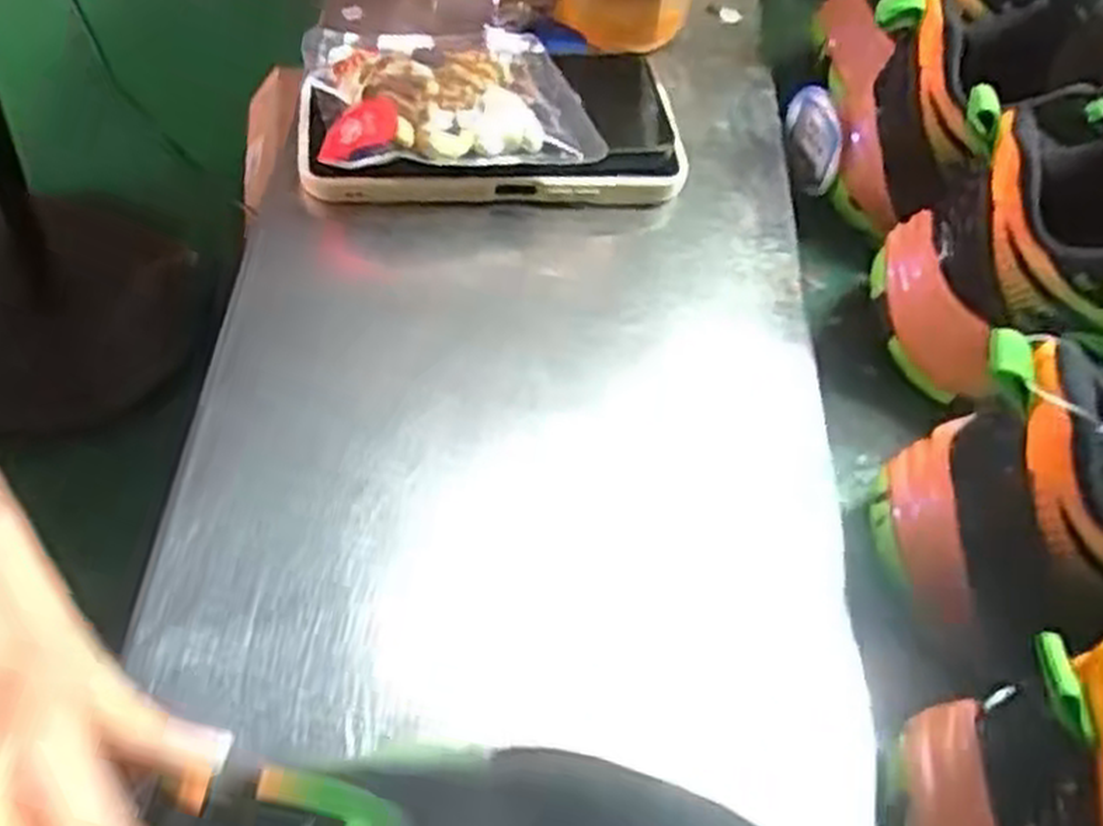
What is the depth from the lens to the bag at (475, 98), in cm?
43.2
